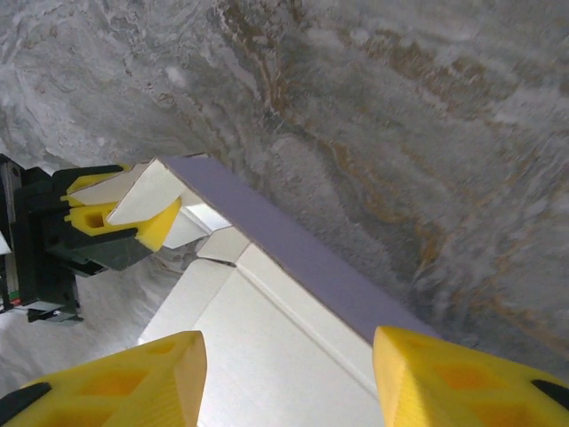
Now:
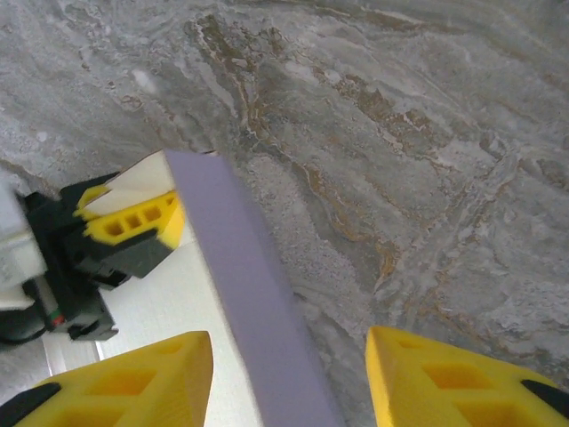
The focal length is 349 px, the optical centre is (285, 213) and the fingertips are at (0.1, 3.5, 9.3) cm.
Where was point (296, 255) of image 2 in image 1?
[324, 241]
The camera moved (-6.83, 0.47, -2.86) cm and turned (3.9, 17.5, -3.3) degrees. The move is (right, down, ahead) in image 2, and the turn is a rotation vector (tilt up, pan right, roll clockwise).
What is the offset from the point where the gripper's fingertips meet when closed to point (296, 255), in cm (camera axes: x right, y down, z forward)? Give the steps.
Same point in image 1: (324, 241)
Lens distortion: small
Corrected for the turn = (324, 241) rotated by (-3.9, -17.5, 3.3) degrees = (214, 265)
Shift in x = 214 - 296 = -82 px
Pixels from centre = 214 - 285 = -71 px
Depth = (focal length * move right - pixels from centre * move ahead) / shift = (349 * (-6.83) - (-71) * (-2.86)) / (-82) = (-2383.67 - 203.06) / (-82) = -2586.73 / (-82) = 31.5 cm
Right of the camera = (x - centre x) * depth / focal length = (296 - 285) * 31.5 / 349 = 1.0 cm
Down from the camera = (y - centre y) * depth / focal length = (255 - 213) * 31.5 / 349 = 3.8 cm
From the fingertips = (right, down, depth) - fingertips = (1.0, 3.8, 31.5) - (0.1, 3.5, 9.3) = (0.9, 0.3, 22.2) cm
Between the fingers? no
